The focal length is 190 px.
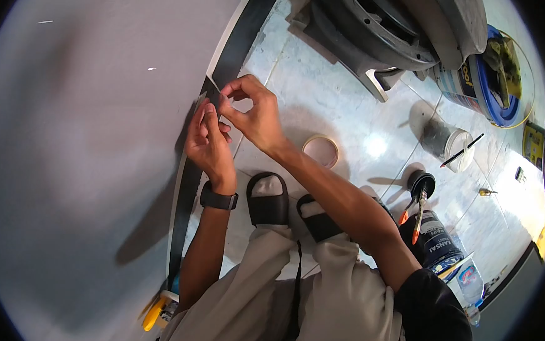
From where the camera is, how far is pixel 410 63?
0.702 ft

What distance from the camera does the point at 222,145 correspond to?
0.283 meters

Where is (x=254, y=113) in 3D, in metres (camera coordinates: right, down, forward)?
(-0.027, -0.087, 0.286)

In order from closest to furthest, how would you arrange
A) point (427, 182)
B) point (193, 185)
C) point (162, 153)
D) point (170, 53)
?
point (170, 53) → point (162, 153) → point (427, 182) → point (193, 185)

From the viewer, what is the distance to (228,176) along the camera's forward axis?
30.4cm

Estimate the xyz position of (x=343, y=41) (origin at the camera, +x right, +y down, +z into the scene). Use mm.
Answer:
(117, -205, 245)

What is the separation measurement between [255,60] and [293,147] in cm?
22.6

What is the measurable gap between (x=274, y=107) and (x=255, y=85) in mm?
46

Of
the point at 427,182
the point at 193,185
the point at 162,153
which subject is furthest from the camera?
the point at 193,185

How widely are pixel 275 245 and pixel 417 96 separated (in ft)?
1.541

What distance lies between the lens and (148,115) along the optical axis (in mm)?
199

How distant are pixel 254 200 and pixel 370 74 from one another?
1.282 ft

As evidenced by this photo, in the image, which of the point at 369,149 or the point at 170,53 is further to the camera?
the point at 369,149

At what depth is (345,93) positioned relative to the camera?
0.374 meters

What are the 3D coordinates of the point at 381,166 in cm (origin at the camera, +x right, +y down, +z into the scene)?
(27.0, -0.8, 42.2)

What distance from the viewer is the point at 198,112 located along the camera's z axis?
0.966ft

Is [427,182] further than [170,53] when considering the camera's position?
Yes

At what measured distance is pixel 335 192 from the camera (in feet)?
0.945

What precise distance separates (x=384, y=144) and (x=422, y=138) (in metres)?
0.112

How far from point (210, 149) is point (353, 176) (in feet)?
1.116

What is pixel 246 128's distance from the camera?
0.294 m

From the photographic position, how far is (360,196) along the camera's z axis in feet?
0.923
